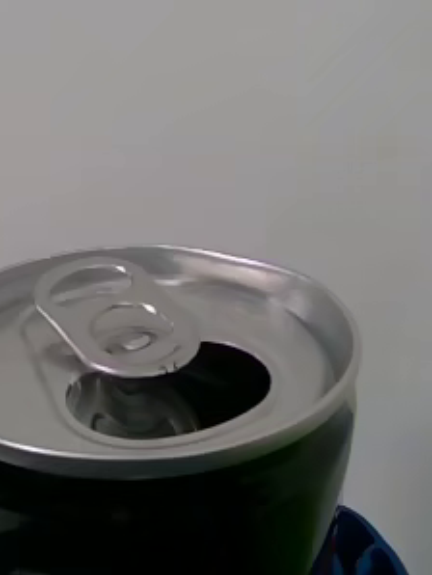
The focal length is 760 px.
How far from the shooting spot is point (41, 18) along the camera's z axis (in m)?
0.234

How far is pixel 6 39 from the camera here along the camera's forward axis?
0.243m

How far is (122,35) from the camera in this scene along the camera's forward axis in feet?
0.742

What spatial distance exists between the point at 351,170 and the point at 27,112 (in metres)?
0.111

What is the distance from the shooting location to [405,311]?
0.761ft

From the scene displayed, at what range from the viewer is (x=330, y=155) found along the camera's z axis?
8.58 inches

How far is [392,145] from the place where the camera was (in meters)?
0.211

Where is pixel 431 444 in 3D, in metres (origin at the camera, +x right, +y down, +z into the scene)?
(0.068, 0.050, 0.252)

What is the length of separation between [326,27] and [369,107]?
2.4cm

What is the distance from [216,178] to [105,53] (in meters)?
0.052

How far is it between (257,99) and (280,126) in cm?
1.0

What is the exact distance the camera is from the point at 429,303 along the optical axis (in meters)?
0.228

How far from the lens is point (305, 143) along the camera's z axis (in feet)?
0.719

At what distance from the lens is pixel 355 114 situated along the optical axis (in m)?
0.210

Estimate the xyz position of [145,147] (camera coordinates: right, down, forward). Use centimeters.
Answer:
(-2.3, -4.5, 24.1)

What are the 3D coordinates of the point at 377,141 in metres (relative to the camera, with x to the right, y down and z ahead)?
(0.044, -0.040, 0.211)
